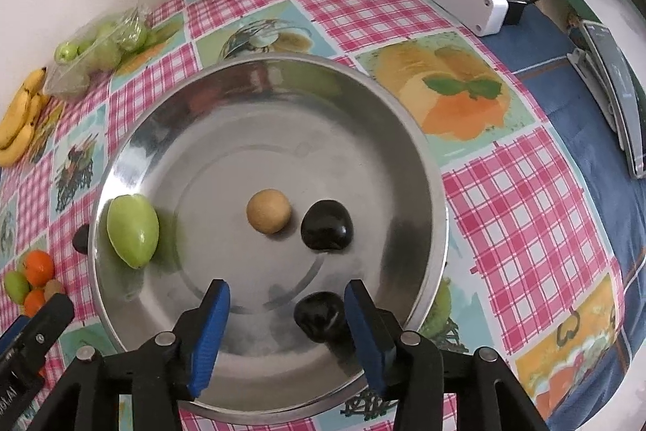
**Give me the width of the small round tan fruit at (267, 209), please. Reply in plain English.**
About 2.5cm, judging by the image.

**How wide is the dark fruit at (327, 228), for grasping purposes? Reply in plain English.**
Around 2.7cm across.

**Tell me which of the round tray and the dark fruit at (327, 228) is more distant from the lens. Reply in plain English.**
I think the round tray.

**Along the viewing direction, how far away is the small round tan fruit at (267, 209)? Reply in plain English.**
Approximately 15.1cm.

